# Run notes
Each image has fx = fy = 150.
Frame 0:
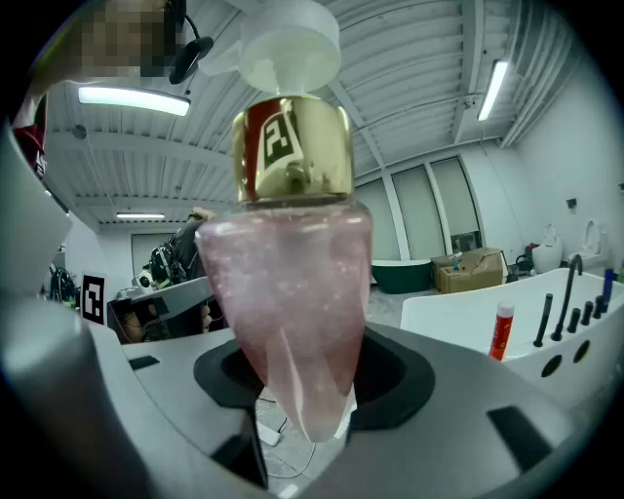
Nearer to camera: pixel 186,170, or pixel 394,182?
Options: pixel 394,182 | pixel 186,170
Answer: pixel 186,170
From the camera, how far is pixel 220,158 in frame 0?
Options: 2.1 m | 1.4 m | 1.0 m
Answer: 2.1 m
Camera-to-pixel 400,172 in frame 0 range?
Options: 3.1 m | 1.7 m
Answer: 3.1 m
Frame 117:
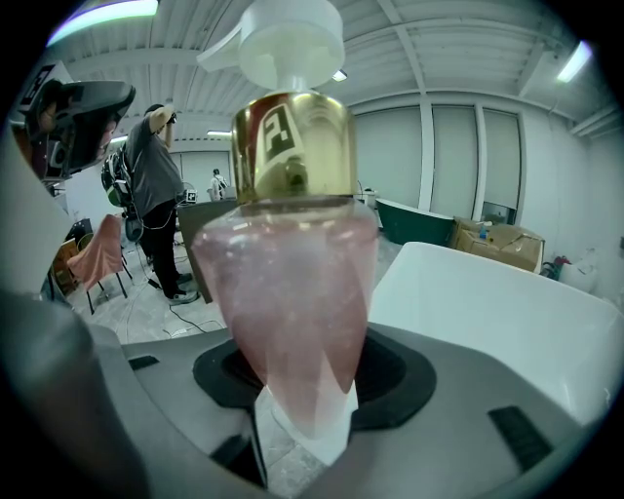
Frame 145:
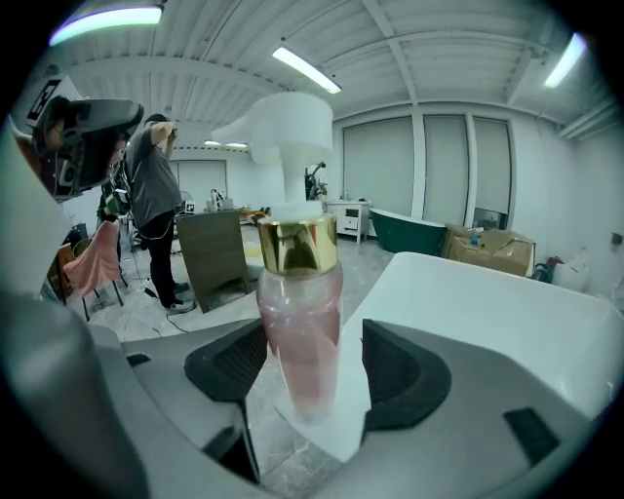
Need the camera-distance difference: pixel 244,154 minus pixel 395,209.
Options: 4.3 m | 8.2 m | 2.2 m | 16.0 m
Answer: 2.2 m
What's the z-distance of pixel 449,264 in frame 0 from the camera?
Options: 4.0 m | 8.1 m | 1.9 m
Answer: 1.9 m
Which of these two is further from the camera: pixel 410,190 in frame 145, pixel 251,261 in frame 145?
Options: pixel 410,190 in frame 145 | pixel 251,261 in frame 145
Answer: pixel 410,190 in frame 145
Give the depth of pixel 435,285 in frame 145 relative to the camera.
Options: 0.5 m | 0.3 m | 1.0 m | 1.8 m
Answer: 0.5 m
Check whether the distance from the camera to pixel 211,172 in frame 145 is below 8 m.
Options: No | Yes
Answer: Yes
